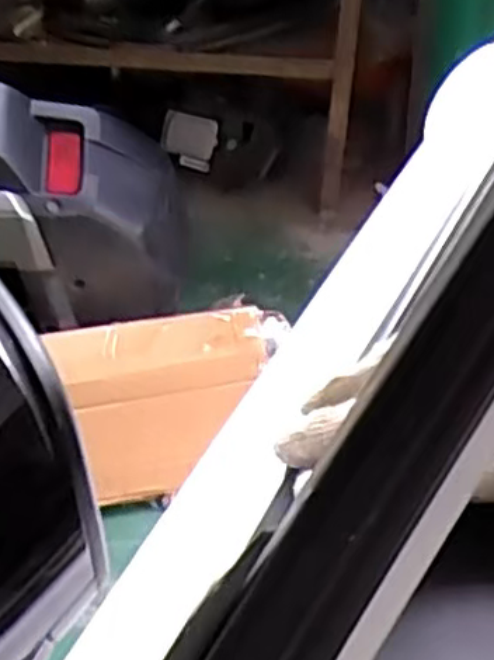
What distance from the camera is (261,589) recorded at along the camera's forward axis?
0.631 feet

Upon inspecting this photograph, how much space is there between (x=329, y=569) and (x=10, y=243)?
4.835ft

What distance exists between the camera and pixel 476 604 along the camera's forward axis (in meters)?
0.340

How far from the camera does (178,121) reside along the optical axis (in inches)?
80.06

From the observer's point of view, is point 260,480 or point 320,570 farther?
point 260,480

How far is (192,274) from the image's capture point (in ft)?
6.194

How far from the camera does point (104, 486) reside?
1500 mm

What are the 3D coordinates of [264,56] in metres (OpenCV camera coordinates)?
(0.036, -0.540, 1.826)

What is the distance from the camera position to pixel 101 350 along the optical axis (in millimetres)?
1560

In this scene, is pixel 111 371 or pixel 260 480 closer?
pixel 260 480

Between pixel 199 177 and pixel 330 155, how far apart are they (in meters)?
0.299

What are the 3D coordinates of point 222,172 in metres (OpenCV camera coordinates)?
(-0.055, -0.364, 2.121)

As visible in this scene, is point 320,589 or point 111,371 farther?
point 111,371

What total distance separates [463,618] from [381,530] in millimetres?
166

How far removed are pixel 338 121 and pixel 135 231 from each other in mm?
598

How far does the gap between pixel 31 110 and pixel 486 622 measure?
1451mm

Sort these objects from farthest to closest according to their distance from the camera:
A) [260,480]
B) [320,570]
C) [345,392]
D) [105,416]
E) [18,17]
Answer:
[18,17]
[105,416]
[260,480]
[345,392]
[320,570]

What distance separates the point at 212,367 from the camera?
5.121 ft

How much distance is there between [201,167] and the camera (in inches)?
83.44

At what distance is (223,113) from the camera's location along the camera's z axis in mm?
2008

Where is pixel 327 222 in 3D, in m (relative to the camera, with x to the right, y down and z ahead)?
(0.184, -0.241, 2.056)

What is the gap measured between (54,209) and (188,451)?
482 mm

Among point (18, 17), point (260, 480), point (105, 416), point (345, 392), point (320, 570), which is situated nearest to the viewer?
point (320, 570)
